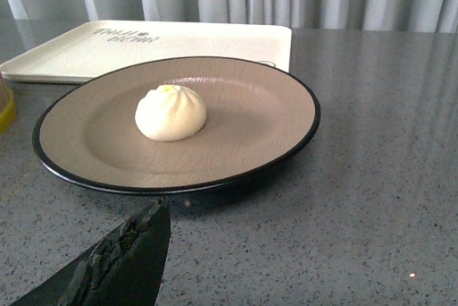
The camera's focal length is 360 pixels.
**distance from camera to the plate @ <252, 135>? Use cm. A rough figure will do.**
Close to 31 centimeters.

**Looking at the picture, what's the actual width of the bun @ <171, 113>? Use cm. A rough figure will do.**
My estimate is 6 centimeters.

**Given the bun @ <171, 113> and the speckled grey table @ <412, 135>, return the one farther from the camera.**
The farther one is the speckled grey table.

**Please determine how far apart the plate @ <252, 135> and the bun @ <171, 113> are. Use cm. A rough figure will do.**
7 centimeters or so.

